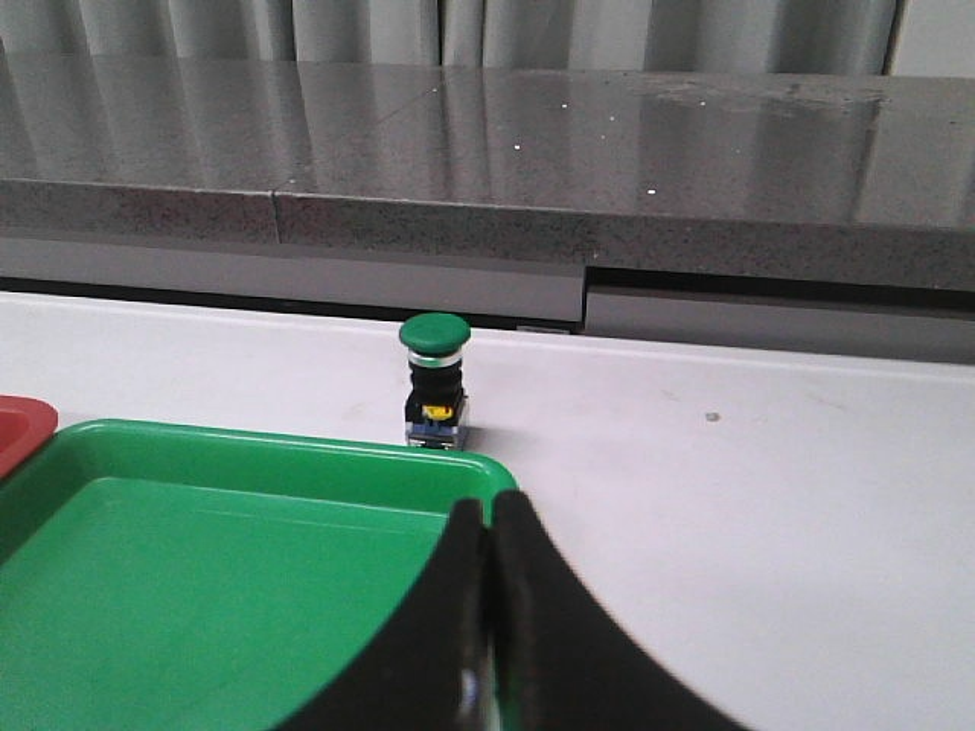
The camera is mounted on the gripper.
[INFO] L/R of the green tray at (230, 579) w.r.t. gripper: Left
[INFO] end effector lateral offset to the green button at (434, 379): Left: 30 mm
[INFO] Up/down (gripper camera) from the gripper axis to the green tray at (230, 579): Down
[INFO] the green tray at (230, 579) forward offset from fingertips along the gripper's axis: 185 mm
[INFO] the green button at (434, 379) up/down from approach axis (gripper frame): Down: 85 mm
